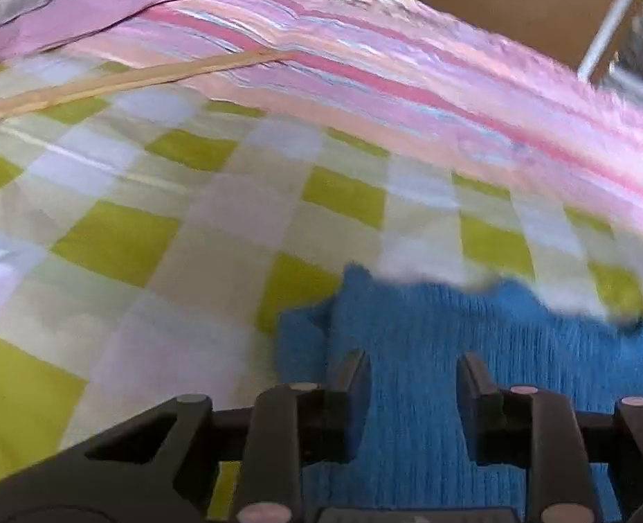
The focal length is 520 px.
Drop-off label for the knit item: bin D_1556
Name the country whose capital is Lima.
Peru
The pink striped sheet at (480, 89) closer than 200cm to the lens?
Yes
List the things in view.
In view are a blue ribbed knit fabric, a green and white checked cloth, a pink striped cloth, a thin wooden strip and black gripper jaws.
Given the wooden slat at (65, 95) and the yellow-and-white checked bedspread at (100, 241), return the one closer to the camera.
The yellow-and-white checked bedspread
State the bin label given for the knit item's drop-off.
Bin D_1556
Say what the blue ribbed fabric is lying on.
The blue ribbed fabric is lying on a green and white checked cloth.
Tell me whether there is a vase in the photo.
No, there is no vase in the photo.
